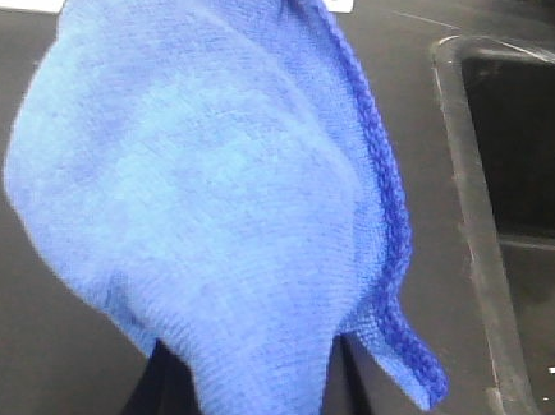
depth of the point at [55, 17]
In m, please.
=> Looks like 0.621 m.
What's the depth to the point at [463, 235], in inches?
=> Roughly 18.7 in.
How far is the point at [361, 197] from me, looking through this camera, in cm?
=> 13.0 cm.
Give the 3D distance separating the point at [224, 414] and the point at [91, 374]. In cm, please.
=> It's about 31.3 cm.
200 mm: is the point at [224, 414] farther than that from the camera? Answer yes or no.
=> no
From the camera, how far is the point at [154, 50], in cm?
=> The point at [154, 50] sits about 11.7 cm away.
